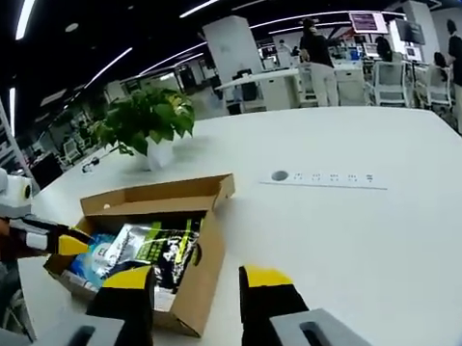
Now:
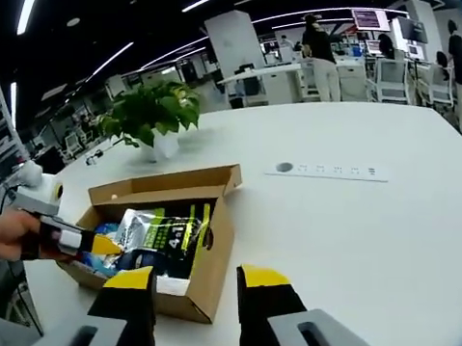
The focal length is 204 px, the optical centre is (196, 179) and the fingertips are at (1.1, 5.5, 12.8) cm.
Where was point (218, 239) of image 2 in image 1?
[206, 254]
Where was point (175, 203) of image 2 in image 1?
[165, 215]
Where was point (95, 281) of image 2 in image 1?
[86, 293]
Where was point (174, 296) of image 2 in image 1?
[159, 311]
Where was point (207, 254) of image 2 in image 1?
[195, 270]
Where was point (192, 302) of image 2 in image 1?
[177, 318]
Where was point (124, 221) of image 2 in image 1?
[121, 232]
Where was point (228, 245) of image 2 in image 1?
[218, 259]
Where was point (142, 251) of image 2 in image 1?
[135, 262]
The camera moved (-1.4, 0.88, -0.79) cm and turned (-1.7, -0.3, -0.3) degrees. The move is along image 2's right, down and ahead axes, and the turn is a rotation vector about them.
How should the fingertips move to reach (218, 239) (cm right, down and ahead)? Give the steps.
Match in image 1: (206, 254)
Lens distortion: too large to triangulate
Depth ≈ 25.1 cm
Right of the camera ≈ 2.9 cm
Down from the camera ≈ 7.7 cm
Offset = (right, down, depth) − fingertips = (2.9, 7.7, 25.1) − (1.1, 5.5, 12.8) = (1.8, 2.2, 12.3) cm
Would closing now pinch that exact spot? no
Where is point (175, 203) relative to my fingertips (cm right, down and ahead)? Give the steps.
Match in image 1: (165, 215)
Lens distortion: small
With the camera's turn undone = (165, 215) rotated by (1.7, 0.3, 0.3) degrees = (166, 209)
Shift in x = 166 − 175 = -9 px, too small to triangulate
Depth ≈ 31.8 cm
Right of the camera = (x − centre x) × depth ÷ focal length = (175 − 196) × 31.8 ÷ 204 = -3.3 cm
Down from the camera = (y − centre y) × depth ÷ focal length = (203 − 179) × 31.8 ÷ 204 = 3.7 cm
Offset = (right, down, depth) − fingertips = (-3.3, 3.7, 31.8) − (1.1, 5.5, 12.8) = (-4.4, -1.8, 19.0) cm
Would closing now pinch that exact spot? no
